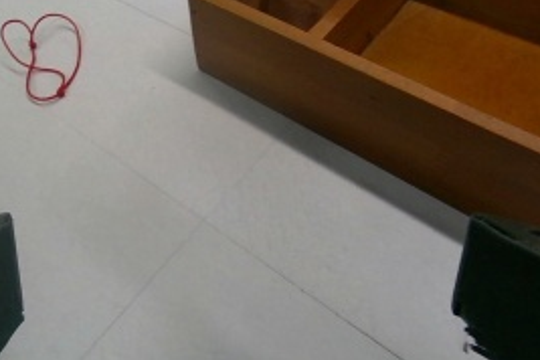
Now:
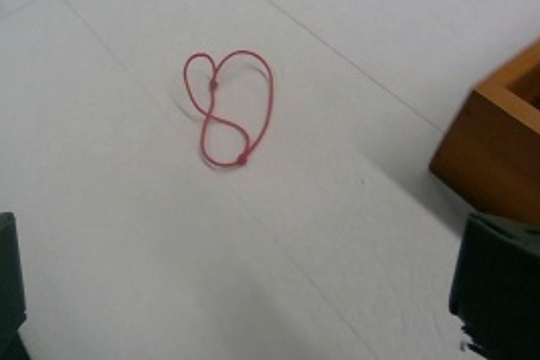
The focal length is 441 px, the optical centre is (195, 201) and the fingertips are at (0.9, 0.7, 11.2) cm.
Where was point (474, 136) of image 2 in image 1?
[207, 31]
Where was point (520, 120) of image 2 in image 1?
[227, 9]
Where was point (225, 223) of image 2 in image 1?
[53, 139]
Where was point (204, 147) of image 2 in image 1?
[29, 91]
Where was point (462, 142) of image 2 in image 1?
[203, 38]
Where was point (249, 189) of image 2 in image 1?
[69, 111]
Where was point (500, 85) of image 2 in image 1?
out of view
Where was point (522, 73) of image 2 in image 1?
out of view
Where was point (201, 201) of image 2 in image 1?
[32, 129]
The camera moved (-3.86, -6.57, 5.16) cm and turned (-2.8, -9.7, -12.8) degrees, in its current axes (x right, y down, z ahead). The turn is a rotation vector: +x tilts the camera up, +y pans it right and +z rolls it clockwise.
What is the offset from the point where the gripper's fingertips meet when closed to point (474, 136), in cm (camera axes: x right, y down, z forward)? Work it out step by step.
Same point in image 1: (207, 31)
Lens distortion: small
With the camera's turn undone = (207, 31) rotated by (2.8, 9.7, 12.8) degrees = (325, 17)
Shift in x = 325 - 474 = -149 px
Pixels from centre = 325 - 195 = 130 px
Depth = (focal length * move right - pixels from centre * move ahead) / shift = (441 * (-3.86) - 130 * 5.16) / (-149) = (-1702.26 - 670.8) / (-149) = -2373.06 / (-149) = 15.9 cm
Right of the camera = (x - centre x) * depth / focal length = (474 - 195) * 15.9 / 441 = 10.1 cm
Down from the camera = (y - centre y) * depth / focal length = (136 - 201) * 15.9 / 441 = -2.3 cm
Offset = (right, down, depth) - fingertips = (10.1, -2.3, 15.9) - (0.9, 0.7, 11.2) = (9.2, -3.0, 4.7) cm
Between the fingers? no
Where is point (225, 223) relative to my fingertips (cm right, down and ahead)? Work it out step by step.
Same point in image 1: (53, 139)
Lens distortion: small
With the camera's turn undone = (53, 139) rotated by (2.8, 9.7, 12.8) degrees = (149, 99)
Shift in y = 99 - 223 = -124 px
Pixels from centre = 99 - 201 = -102 px
Depth = (focal length * move down - pixels from centre * move ahead) / shift = (441 * (-6.57) - (-102) * 5.16) / (-124) = (-2897.37 - (-526.32)) / (-124) = -2371.05 / (-124) = 19.1 cm
Right of the camera = (x - centre x) * depth / focal length = (225 - 195) * 19.1 / 441 = 1.3 cm
Down from the camera = (y - centre y) * depth / focal length = (223 - 201) * 19.1 / 441 = 1.0 cm
Offset = (right, down, depth) - fingertips = (1.3, 1.0, 19.1) - (0.9, 0.7, 11.2) = (0.4, 0.3, 7.9) cm
Between the fingers? no
